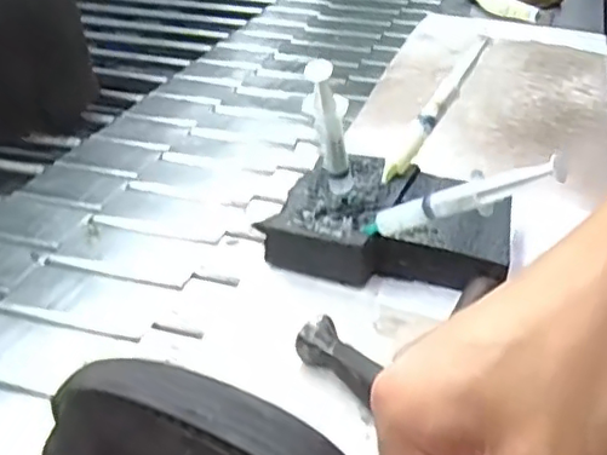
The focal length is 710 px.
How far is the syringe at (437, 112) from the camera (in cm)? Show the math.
Edge pixels: (482, 36), (384, 183)
True size ≈ 13.9 cm
Size in pixels = √((482 - 384)² + (183 - 36)²) = 177 px
Distance from the camera = focal length × true size / size in pixels = 710 × 13.9 / 177 = 55.8 cm
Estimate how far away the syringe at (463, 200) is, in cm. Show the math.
Edge pixels: (362, 231), (565, 165)
True size ≈ 13.1 cm
Size in pixels = √((565 - 362)² + (231 - 165)²) = 213 px
Distance from the camera = focal length × true size / size in pixels = 710 × 13.1 / 213 = 43.7 cm
